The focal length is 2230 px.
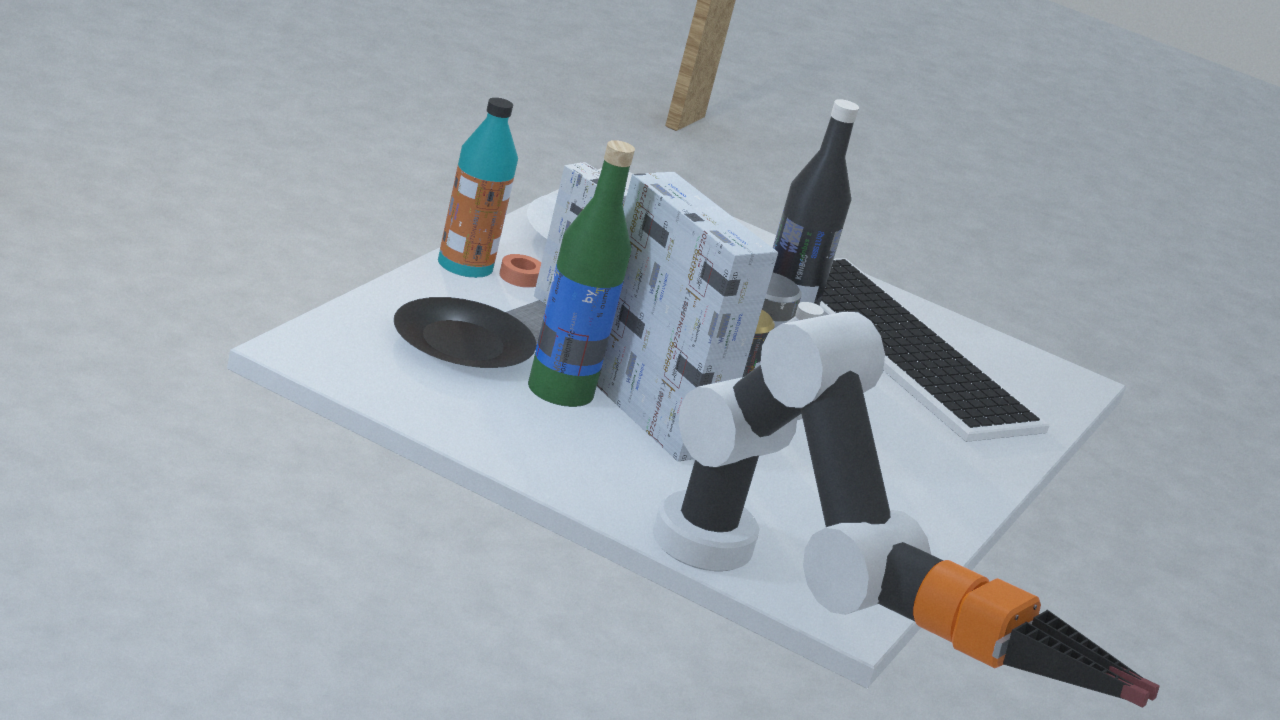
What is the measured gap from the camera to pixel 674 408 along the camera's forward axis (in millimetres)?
2415

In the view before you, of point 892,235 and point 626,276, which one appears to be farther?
point 892,235

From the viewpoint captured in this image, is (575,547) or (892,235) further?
(892,235)

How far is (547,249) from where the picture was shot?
266.6cm

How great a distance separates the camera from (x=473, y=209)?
8.754 ft

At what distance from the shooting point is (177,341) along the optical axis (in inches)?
149.87

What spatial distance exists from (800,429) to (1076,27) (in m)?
4.539

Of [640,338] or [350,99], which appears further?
[350,99]

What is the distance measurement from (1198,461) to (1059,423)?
5.556 feet

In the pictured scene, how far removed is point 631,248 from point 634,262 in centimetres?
1.6

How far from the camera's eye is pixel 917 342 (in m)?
2.805

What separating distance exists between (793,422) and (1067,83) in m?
4.287

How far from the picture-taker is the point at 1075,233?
5.259 meters

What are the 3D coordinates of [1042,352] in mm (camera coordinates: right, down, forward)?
(525, -10, 2910)

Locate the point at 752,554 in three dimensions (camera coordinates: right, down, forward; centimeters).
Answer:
(11.5, 19.8, 227.7)

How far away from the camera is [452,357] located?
248.9cm

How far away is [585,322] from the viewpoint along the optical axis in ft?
7.973
